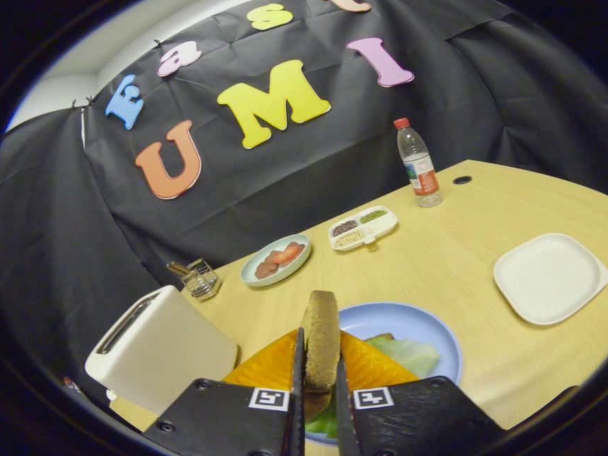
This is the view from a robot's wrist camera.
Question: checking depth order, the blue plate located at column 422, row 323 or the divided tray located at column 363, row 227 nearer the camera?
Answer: the blue plate

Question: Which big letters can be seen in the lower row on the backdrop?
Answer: The lower row shows the letters U, M and I.

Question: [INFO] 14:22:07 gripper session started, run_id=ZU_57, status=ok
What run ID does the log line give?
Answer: ZU_57

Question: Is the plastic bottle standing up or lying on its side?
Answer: The bottle is standing upright.

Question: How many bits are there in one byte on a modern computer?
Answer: Eight bits

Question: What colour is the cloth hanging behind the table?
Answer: Black

